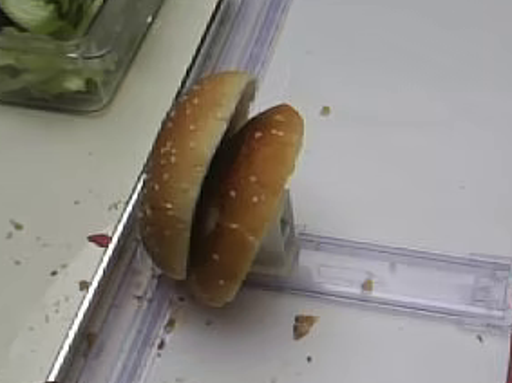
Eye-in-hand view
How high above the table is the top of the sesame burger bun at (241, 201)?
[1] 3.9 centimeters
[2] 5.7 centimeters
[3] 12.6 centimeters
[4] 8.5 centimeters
[4] 8.5 centimeters
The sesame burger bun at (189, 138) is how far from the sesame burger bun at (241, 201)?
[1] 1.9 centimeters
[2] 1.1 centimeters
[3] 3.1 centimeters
[3] 3.1 centimeters
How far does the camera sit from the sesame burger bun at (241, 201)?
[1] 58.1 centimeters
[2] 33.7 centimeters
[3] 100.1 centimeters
[2] 33.7 centimeters
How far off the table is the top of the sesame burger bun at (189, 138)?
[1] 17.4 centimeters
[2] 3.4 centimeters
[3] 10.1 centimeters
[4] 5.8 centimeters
[3] 10.1 centimeters
